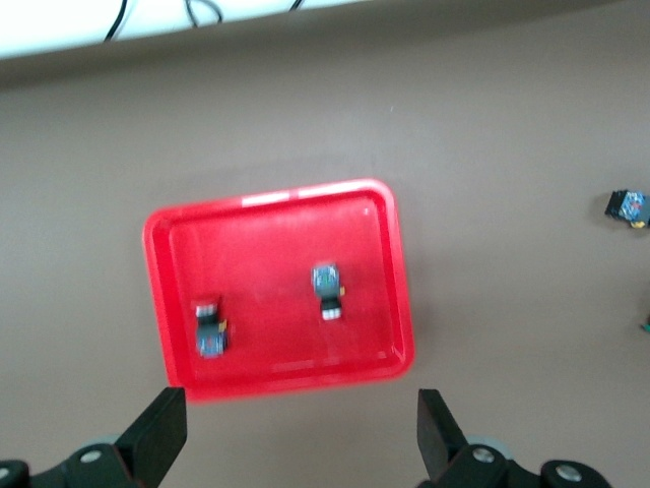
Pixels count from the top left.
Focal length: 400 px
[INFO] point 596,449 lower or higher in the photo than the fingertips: lower
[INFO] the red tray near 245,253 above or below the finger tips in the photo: above
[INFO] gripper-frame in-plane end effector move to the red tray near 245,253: 0.103 m to the left; 0.022 m up
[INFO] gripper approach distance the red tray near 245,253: 0.377 m
